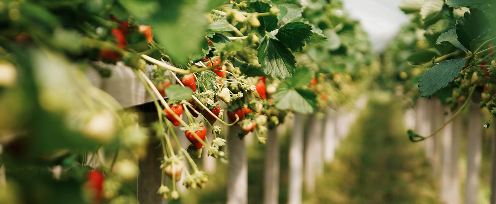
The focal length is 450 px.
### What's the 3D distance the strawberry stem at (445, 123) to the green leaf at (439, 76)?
12.1 cm.

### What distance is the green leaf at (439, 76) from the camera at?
63.5 cm.

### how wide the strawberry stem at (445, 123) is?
0.3 cm.

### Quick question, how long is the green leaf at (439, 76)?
7.7 cm.

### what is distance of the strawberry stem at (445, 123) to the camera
72.1 cm.

